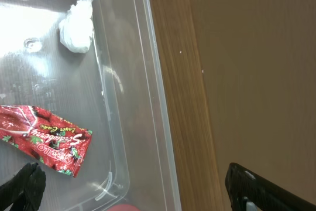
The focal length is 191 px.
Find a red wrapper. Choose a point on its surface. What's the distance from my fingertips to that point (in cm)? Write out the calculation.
Where the fingertips would meet: at (133, 173), depth ≈ 9.5 cm
Red wrapper: at (25, 132), depth ≈ 19.2 cm
Ahead = object depth - fingertip depth = 19.2 - 9.5 = 9.7 cm
Right of the fingertips ≈ -11.1 cm
Down from the fingertips ≈ -0.7 cm
Distance = sqrt(ahead^2 + right^2 + down^2) = sqrt(9.7^2 + (-11.1)^2 + (-0.7)^2) = 14.8 cm
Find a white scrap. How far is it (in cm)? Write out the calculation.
Location: (78, 29)
Edges: (58, 26), (93, 26)
Size in the image = 93 - 58 = 35 px
Actual size ≈ 4.2 cm
Depth = focal length * actual size / size in the image = 191 * 4.2 / 35 = 22.9 cm
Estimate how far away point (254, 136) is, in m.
0.344
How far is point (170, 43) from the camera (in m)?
0.377
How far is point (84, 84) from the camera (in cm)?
25.4
